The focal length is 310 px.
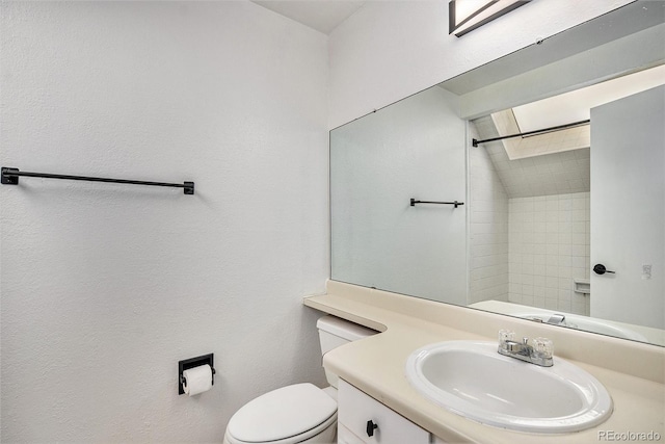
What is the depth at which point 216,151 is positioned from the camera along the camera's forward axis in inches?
59.6

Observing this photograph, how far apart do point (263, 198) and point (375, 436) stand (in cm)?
118

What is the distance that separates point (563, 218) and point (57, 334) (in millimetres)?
1800

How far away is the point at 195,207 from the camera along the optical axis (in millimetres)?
1448

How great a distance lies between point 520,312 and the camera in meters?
1.06

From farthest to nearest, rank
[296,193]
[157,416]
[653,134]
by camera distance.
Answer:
[296,193] > [157,416] > [653,134]

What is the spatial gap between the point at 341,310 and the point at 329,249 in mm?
487

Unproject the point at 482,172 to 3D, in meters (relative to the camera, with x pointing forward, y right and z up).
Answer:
(1.22, 0.59, 0.20)

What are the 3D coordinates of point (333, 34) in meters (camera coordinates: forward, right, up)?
(1.90, 0.00, 1.14)

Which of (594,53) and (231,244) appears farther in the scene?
(231,244)

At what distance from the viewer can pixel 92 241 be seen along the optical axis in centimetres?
122

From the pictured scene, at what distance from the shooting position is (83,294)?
1198 millimetres

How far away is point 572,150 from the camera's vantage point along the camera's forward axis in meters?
0.98

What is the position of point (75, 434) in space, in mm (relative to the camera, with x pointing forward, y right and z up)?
(1177, -971, -800)

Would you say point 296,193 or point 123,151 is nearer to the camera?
point 123,151

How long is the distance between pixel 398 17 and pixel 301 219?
3.69 feet

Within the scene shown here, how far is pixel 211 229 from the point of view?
1487 millimetres

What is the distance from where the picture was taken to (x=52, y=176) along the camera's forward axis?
111 cm

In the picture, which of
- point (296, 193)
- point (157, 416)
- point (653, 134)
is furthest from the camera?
point (296, 193)

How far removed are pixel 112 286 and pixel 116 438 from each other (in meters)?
0.61

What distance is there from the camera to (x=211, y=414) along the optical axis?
4.83 ft

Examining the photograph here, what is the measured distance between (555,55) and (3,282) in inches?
78.4

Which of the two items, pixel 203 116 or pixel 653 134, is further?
pixel 203 116
